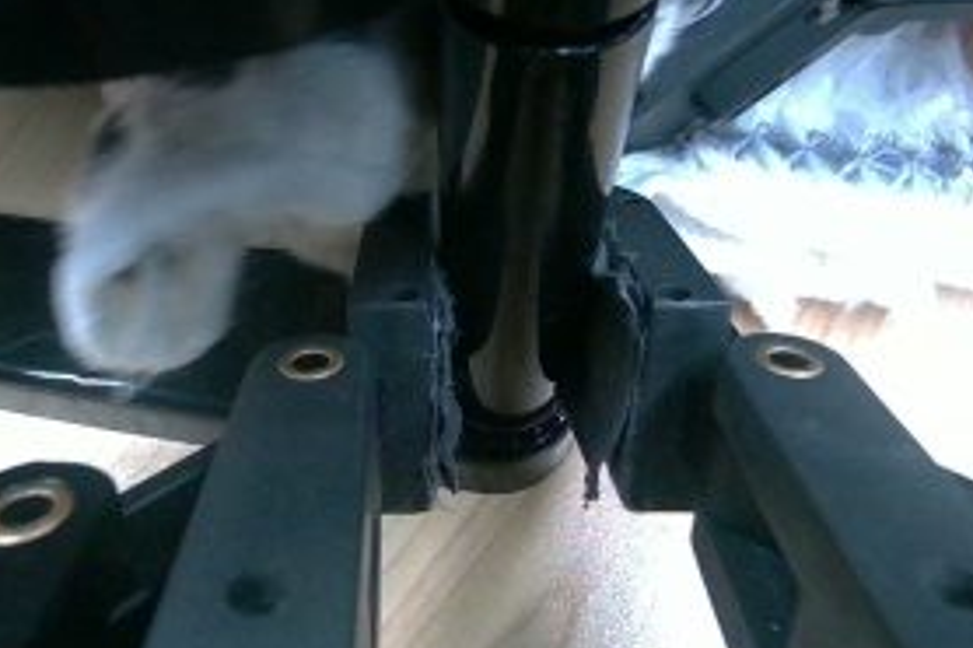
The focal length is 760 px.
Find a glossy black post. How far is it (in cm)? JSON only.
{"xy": [551, 12], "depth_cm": 5.8}
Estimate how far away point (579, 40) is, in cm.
6.0
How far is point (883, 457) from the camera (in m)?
0.061
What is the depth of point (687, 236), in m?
0.130
